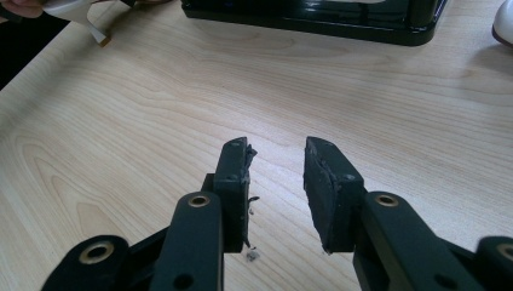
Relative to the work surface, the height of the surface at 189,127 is 0 millimetres.
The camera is 165 millimetres above the work surface.
